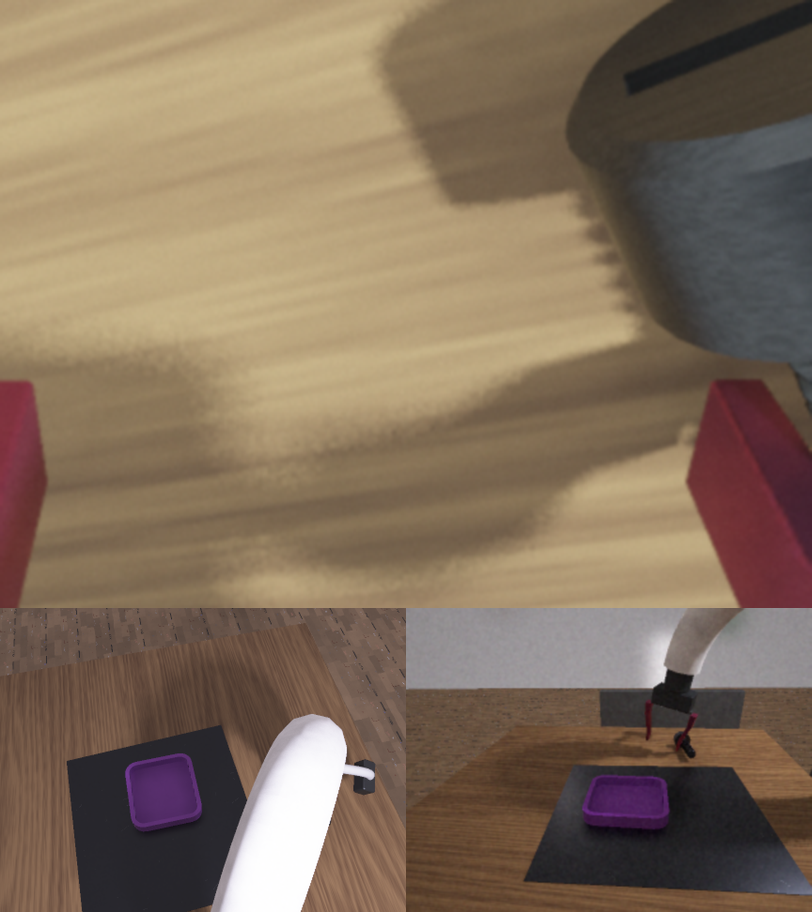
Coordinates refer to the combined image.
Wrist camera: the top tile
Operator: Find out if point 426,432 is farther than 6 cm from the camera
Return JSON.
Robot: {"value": true}
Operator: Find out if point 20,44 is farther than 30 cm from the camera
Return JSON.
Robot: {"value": false}
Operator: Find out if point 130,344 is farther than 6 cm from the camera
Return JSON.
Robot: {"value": true}
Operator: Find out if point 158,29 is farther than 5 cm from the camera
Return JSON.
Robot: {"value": true}
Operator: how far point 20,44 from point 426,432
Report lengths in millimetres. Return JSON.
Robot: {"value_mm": 66}
